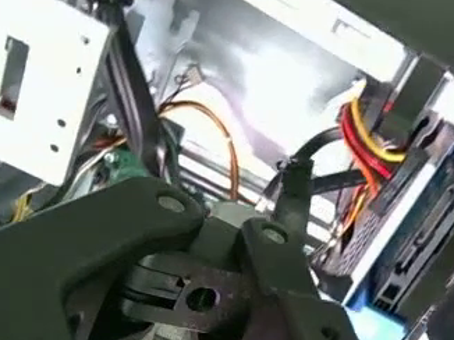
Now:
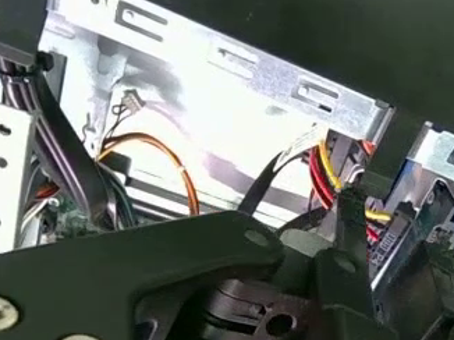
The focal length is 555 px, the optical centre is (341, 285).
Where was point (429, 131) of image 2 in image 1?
[448, 82]
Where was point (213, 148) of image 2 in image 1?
[260, 127]
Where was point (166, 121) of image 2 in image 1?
[221, 97]
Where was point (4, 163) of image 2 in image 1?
[79, 71]
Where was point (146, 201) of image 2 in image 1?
[192, 170]
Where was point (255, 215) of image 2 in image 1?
hidden
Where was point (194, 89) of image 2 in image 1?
[251, 70]
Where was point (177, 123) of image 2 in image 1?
[231, 100]
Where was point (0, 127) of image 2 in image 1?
[81, 37]
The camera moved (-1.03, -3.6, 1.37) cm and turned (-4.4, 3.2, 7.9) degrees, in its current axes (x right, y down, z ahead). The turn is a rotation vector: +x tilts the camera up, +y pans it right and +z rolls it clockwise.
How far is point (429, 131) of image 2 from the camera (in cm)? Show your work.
Match in image 1: (448, 82)
Lens distortion: small
With the camera's turn undone = (448, 82) rotated by (4.4, -3.2, -7.9) degrees = (387, 23)
Shift in y = 23 − 131 = -108 px
Pixels from centre = 23 − 285 = -262 px
Depth = (focal length × move down − pixels from centre × move ahead) / shift = (555 × (-3.6) − (-262) × 1.37) / (-108) = (-1998 − (-358.94)) / (-108) = -1639.06 / (-108) = 15.2 cm
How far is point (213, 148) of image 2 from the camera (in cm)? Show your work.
Match in image 1: (260, 127)
Lens distortion: small
With the camera's turn undone = (260, 127) rotated by (4.4, -3.2, -7.9) degrees = (201, 93)
Shift in y = 93 − 148 = -55 px
Pixels from centre = 93 − 285 = -192 px
Depth = (focal length × move down − pixels from centre × move ahead) / shift = (555 × (-3.6) − (-192) × 1.37) / (-55) = (-1998 − (-263.04)) / (-55) = -1734.96 / (-55) = 31.5 cm
